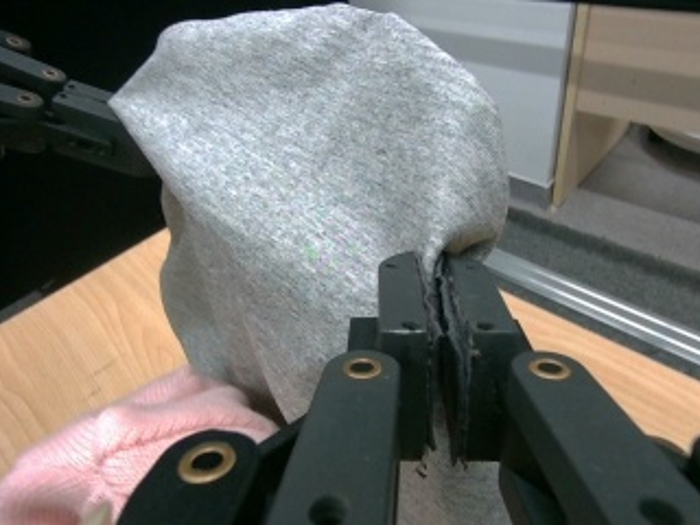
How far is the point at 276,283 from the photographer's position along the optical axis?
14.3 centimetres

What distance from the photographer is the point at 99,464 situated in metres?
0.14

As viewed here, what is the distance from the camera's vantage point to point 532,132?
4.385 feet

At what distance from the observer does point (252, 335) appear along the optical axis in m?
0.17

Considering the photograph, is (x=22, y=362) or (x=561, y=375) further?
(x=22, y=362)

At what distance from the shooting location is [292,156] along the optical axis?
15.9cm

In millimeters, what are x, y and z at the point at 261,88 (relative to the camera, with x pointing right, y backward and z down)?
(-31, -170, -61)

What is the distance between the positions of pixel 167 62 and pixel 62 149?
55 millimetres

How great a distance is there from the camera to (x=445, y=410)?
90 mm

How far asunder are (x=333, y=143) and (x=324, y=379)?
0.10 m

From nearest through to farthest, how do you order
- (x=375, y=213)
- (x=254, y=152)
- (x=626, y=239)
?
(x=375, y=213), (x=254, y=152), (x=626, y=239)

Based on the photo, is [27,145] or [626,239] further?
[626,239]

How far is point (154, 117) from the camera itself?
18.0cm

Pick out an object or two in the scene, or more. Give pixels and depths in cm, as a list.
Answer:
- grey cloth [309,187]: 15.1 cm

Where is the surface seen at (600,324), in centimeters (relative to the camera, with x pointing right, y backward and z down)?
(59.6, -108.3, 14.8)

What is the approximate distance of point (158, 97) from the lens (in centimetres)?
18.4

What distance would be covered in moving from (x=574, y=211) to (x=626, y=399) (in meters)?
1.20
